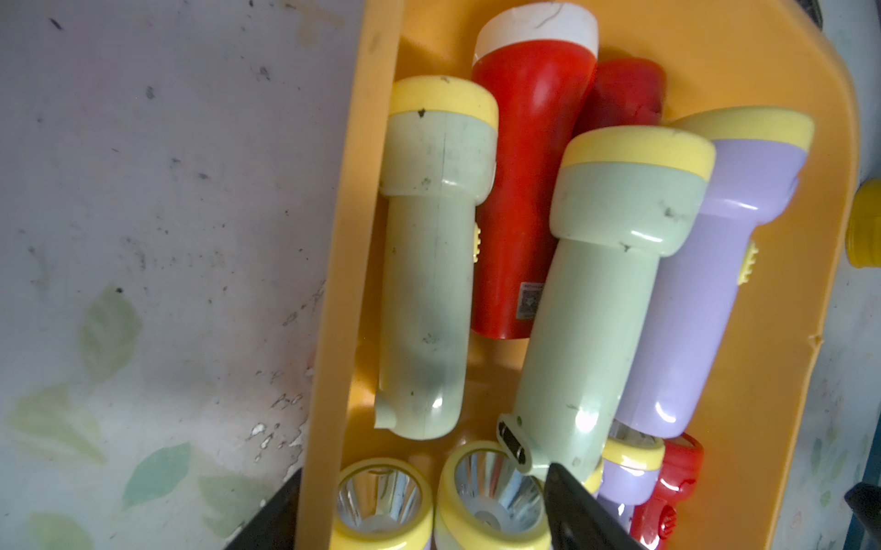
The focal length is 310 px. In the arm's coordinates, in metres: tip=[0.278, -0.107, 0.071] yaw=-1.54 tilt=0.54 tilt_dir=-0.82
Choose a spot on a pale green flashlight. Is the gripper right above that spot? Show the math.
Pale green flashlight: at (606, 296)
Where the gripper would land: (417, 448)
Gap right in the picture ≈ 0.057 m
Gap up in the picture ≈ 0.048 m
Picture right, in the arm's axes = (cos(yaw), sin(yaw)) = (cos(-1.54), sin(-1.54)) = (0.031, -1.000)
Picture up, in the arm's axes = (-sin(yaw), cos(yaw)) = (1.000, 0.031)
Move = gap right × picture right + gap up × picture up = 0.057 × (0.031, -1.000) + 0.048 × (1.000, 0.031) = (0.050, -0.056) m
Goal = tip + move = (0.278, -0.107) + (0.050, -0.056) = (0.328, -0.163) m
Length of the move = √(0.050² + (-0.056)²) = 0.075 m
Lined up (within 0.02 m)? 0.075 ≥ 0.02, so no
